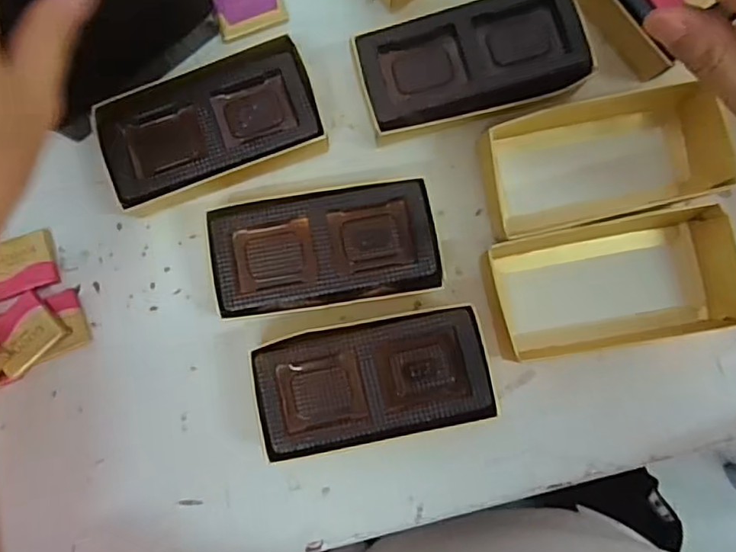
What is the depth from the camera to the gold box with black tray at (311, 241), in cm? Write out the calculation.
Opposite edges: (211, 266), (435, 230)
Physical span across the view ≈ 12.0 cm
Span in pixels = √((435 - 211)² + (266 - 230)²) = 227 px
Focal length ≈ 600 px
Depth = focal length × physical span / span in pixels = 600 × 12.0 / 227 = 31.7 cm
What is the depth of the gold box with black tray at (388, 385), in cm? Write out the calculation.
Opposite edges: (257, 408), (487, 361)
Physical span across the view ≈ 12.0 cm
Span in pixels = √((487 - 257)² + (408 - 361)²) = 235 px
Depth = focal length × physical span / span in pixels = 600 × 12.0 / 235 = 30.6 cm
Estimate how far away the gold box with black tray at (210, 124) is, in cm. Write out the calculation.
Opposite edges: (104, 164), (311, 86)
Physical span across the view ≈ 12.2 cm
Span in pixels = √((311 - 104)² + (164 - 86)²) = 221 px
Depth = focal length × physical span / span in pixels = 600 × 12.2 / 221 = 33.1 cm
